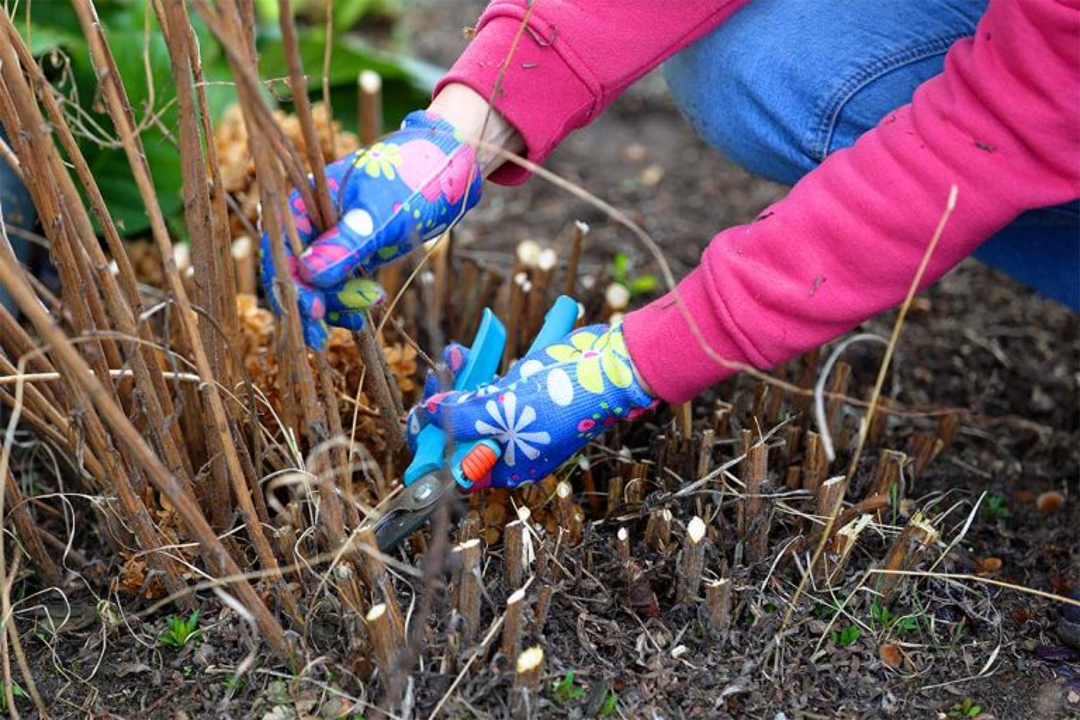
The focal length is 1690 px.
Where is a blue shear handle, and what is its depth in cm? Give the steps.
Position in the image: (480, 376)
Edge pixels: (408, 484), (560, 296)
Size in the image = √((560 - 408)² + (484 - 296)²) = 242 px
Real size ≈ 15.4 cm
Depth = focal length × real size / size in the image = 1690 × 15.4 / 242 = 107.5 cm
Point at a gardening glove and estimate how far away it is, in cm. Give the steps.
Position in the image: (540, 404)
Edge pixels: (411, 440), (636, 373)
Size in the image = √((636 - 411)² + (440 - 373)²) = 235 px
Real size ≈ 14.4 cm
Depth = focal length × real size / size in the image = 1690 × 14.4 / 235 = 103.6 cm
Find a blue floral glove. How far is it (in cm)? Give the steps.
Position in the image: (377, 220)
Edge pixels: (279, 312), (456, 132)
Size in the image = √((456 - 279)² + (312 - 132)²) = 252 px
Real size ≈ 14.4 cm
Depth = focal length × real size / size in the image = 1690 × 14.4 / 252 = 96.6 cm
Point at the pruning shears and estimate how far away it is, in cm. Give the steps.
Position in the image: (461, 456)
Edge pixels: (386, 549), (563, 296)
Size in the image = √((563 - 386)² + (549 - 296)²) = 309 px
Real size ≈ 18.8 cm
Depth = focal length × real size / size in the image = 1690 × 18.8 / 309 = 102.8 cm
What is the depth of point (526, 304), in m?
1.244
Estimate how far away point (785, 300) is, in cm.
99.3
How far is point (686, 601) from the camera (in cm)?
103.8
